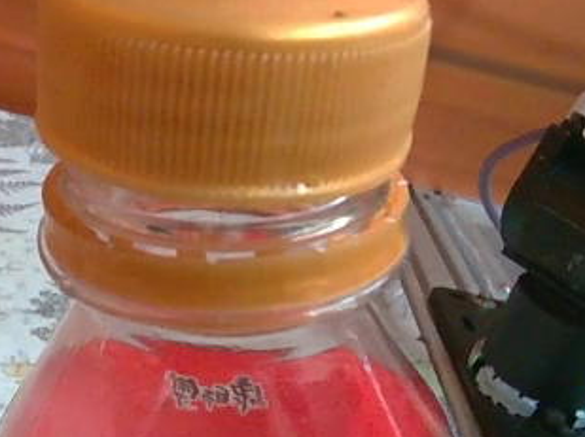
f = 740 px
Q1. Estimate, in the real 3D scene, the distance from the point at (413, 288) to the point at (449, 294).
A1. Roughly 26 millimetres.

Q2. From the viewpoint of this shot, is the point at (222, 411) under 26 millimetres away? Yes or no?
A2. No.

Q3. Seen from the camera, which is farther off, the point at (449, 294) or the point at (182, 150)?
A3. The point at (449, 294).

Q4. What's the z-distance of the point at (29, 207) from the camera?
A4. Roughly 471 millimetres.

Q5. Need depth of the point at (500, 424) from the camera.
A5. Roughly 399 millimetres.

